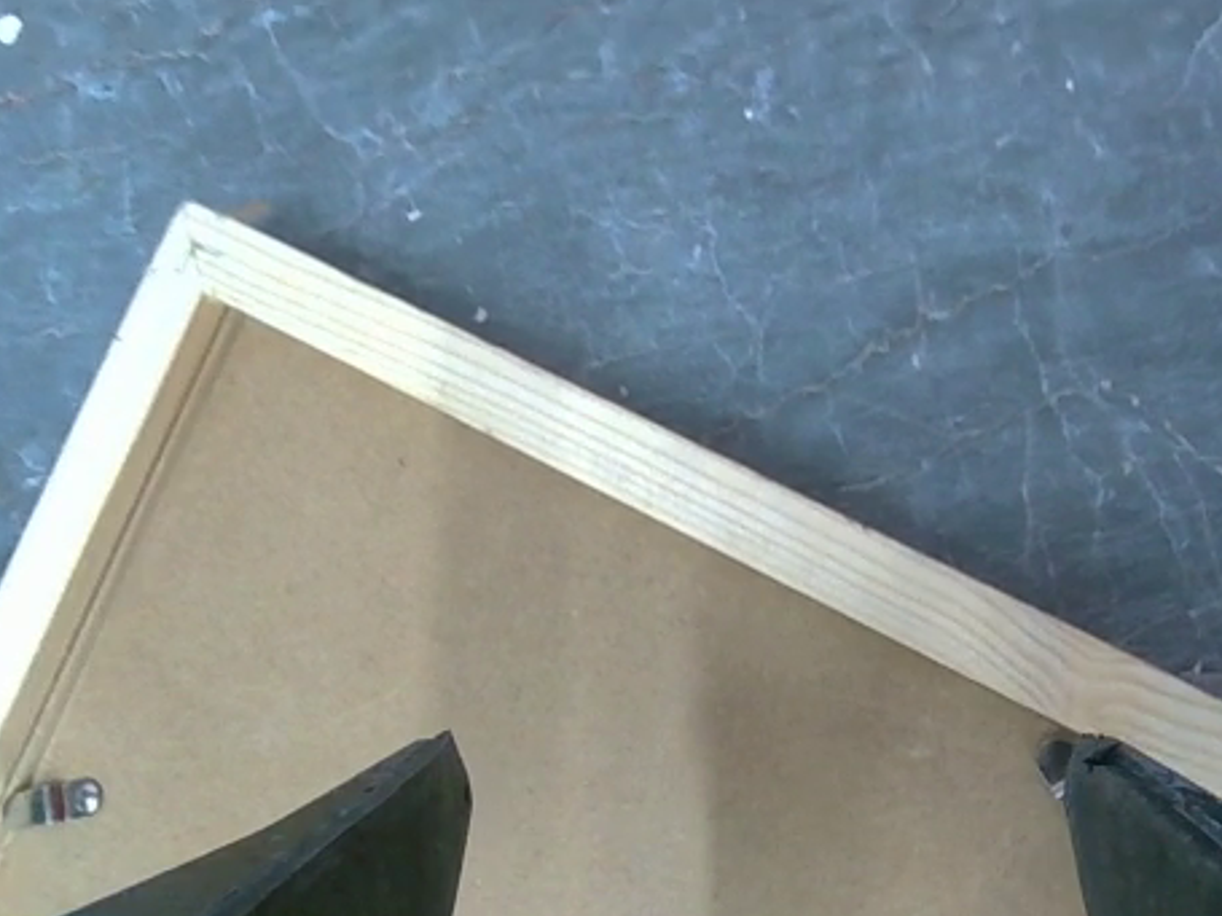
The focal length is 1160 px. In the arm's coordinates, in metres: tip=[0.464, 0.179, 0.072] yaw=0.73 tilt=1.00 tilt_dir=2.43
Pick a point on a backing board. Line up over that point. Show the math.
Backing board: at (718, 842)
Spot straight below the gripper: (833, 757)
Gap right in the image ≈ -0.022 m
Gap up in the image ≈ -0.015 m
Image right, in the arm's axes = (cos(yaw), sin(yaw)) = (cos(0.73), sin(0.73)) = (0.745, 0.667)
Image up, in the arm's axes = (-sin(yaw), cos(yaw)) = (-0.667, 0.745)
Move = gap right × image right + gap up × image up = -0.022 × (0.745, 0.667) + (-0.015) × (-0.667, 0.745) = (-0.006, -0.026) m
Goal = tip + move = (0.464, 0.179) + (-0.006, -0.026) = (0.458, 0.153) m
Distance to move = √((-0.006)² + (-0.026)²) = 0.027 m
Lined up already (within 0.02 m)? 0.027 ≥ 0.02, so no
